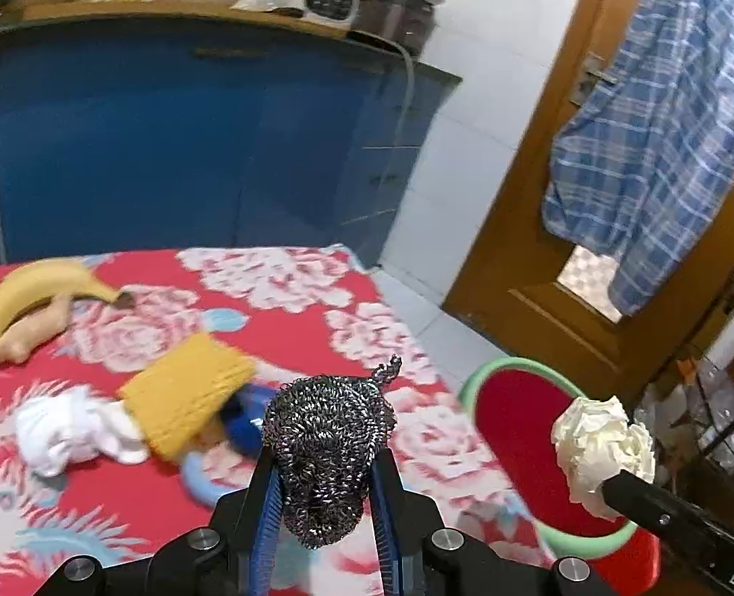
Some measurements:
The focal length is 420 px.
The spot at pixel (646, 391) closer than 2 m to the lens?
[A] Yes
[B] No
A
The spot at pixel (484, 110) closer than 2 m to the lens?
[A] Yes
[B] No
A
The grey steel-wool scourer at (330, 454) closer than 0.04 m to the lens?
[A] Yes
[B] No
B
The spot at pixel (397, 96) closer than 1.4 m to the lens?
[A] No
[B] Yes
B
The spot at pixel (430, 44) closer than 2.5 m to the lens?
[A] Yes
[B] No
A
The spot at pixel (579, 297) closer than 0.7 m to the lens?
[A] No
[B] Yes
A
